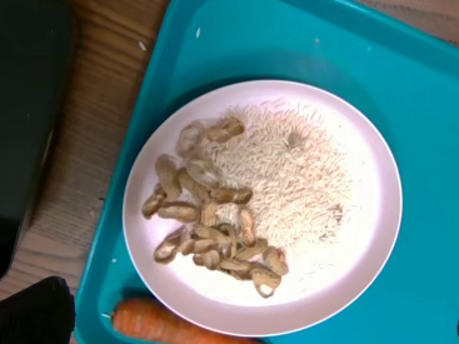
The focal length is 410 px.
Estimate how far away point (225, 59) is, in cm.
25.6
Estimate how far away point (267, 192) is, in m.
0.271
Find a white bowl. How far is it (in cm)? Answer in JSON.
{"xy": [229, 310], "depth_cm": 29.8}
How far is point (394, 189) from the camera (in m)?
0.275
